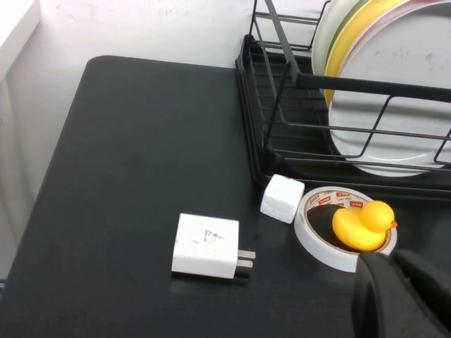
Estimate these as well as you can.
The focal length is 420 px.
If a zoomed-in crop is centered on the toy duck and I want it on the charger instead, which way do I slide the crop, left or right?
left
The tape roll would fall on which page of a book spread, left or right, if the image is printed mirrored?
left
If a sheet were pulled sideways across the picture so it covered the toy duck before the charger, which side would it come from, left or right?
right
